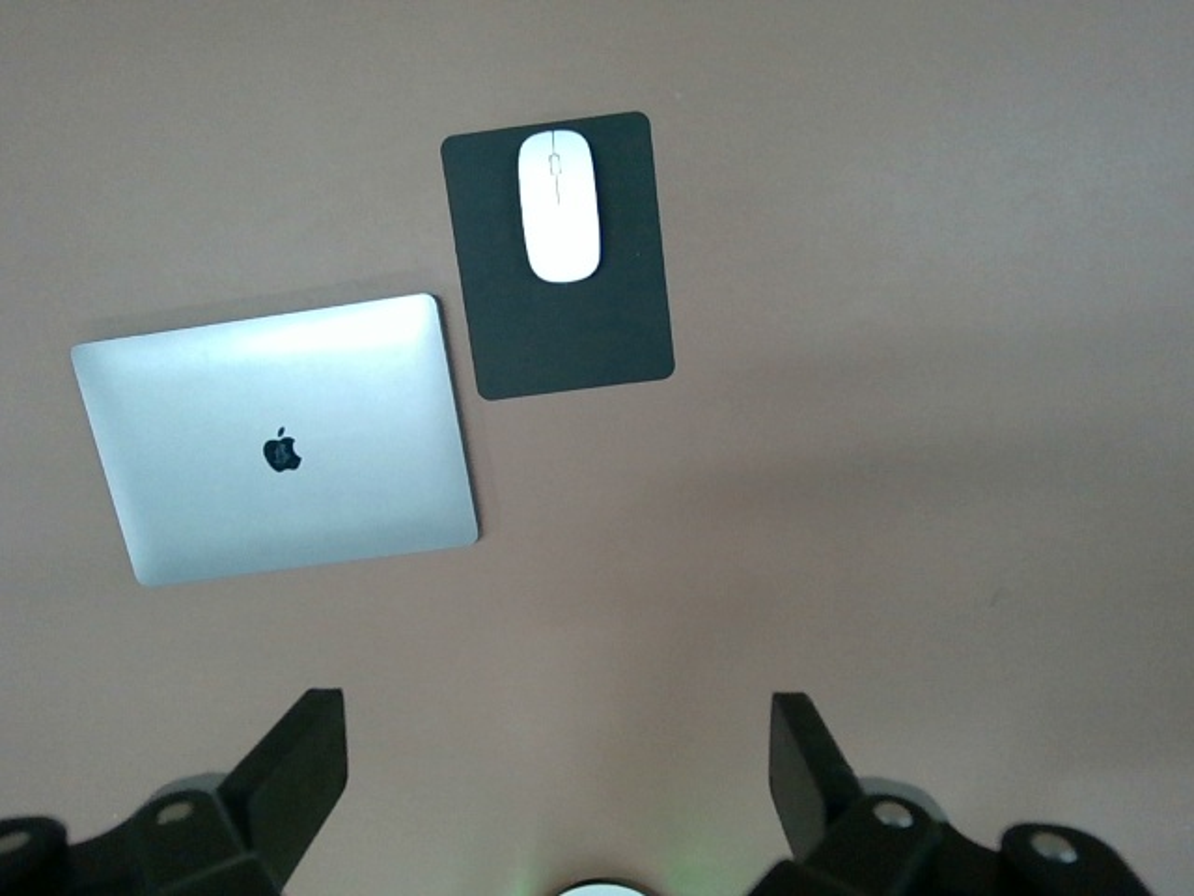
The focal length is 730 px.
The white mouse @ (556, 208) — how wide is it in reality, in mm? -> about 59mm
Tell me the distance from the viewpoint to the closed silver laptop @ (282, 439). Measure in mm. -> about 601mm
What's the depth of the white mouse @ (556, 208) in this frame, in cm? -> about 55.2cm
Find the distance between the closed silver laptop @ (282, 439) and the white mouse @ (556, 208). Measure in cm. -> about 29.5cm
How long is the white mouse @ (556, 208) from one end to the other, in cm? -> about 11.2cm
